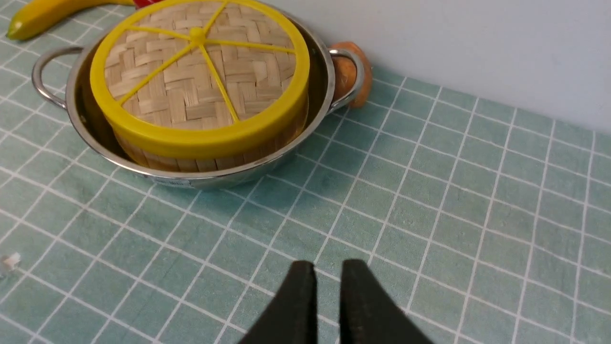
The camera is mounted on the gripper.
> Which is the far one, pixel (365,315) or pixel (299,241)?
Pixel (299,241)
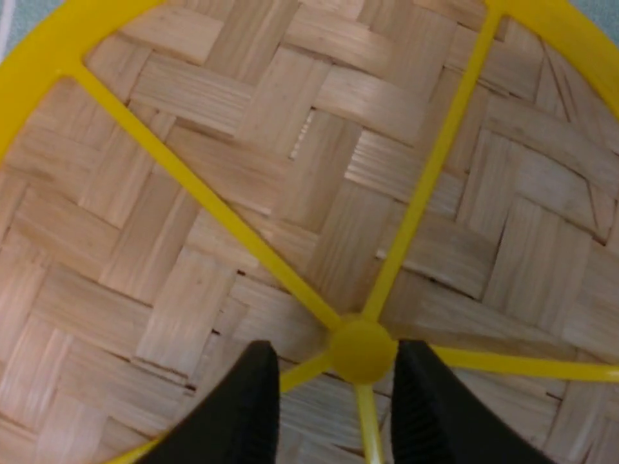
> Which is the far one, pixel (347,115) or pixel (227,389)?
Pixel (347,115)
